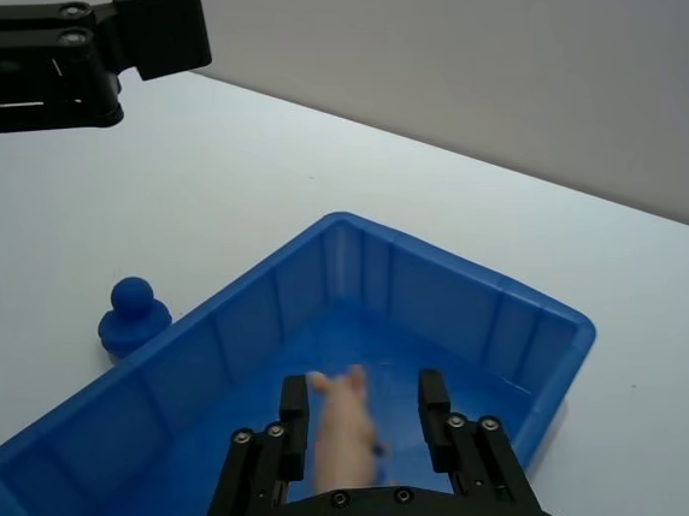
<question>Say the depth of the surface at 142,351.
Options: 0.238 m | 0.112 m</question>
<answer>0.238 m</answer>
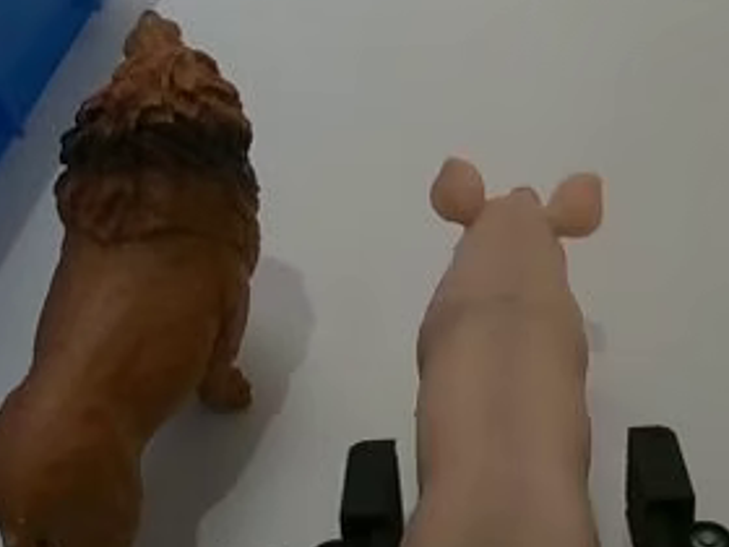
<question>Say the depth of the brown lion doll at 141,287.
Options: 0.091 m | 0.305 m | 0.166 m | 0.050 m</question>
<answer>0.166 m</answer>
